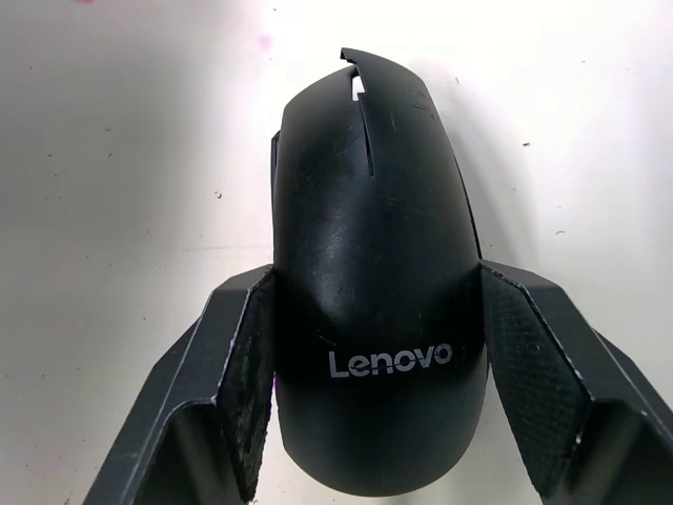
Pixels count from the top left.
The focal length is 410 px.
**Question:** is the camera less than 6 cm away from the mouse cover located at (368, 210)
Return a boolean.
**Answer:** False

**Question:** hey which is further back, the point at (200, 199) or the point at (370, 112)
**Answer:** The point at (200, 199).

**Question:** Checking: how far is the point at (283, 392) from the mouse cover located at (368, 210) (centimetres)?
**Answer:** 4.4 cm.

